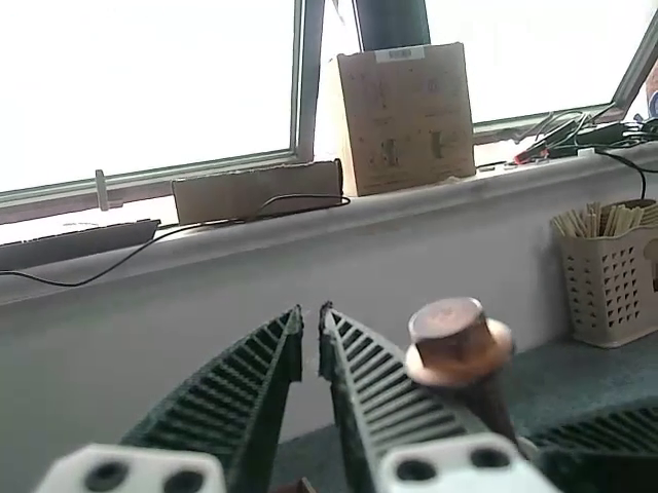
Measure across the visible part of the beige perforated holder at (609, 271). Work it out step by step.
Real size ≈ 14.9 cm
Opposite edges: (609, 237), (622, 343)
Size in the image = √((622 - 609)² + (343 - 237)²) = 107 px
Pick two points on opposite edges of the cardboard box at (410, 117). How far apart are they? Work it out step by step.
Real size ≈ 18.4 cm
Opposite edges: (337, 126), (470, 111)
Size in the image = √((470 - 337)² + (126 - 111)²) = 134 px
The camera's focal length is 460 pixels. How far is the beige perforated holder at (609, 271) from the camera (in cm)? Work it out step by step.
Depth = focal length · real size / size in the image = 460 · 14.9 / 107 = 64.1 cm
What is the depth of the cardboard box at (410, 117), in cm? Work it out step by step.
Depth = focal length · real size / size in the image = 460 · 18.4 / 134 = 63.2 cm
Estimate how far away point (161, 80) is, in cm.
82.7
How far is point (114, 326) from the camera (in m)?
0.471
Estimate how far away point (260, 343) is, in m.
0.109
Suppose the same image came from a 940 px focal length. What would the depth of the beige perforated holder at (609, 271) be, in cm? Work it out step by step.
Depth = focal length · real size / size in the image = 940 · 14.9 / 107 = 130.9 cm
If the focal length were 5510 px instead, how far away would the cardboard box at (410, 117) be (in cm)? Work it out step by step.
Depth = focal length · real size / size in the image = 5510 · 18.4 / 134 = 756.6 cm
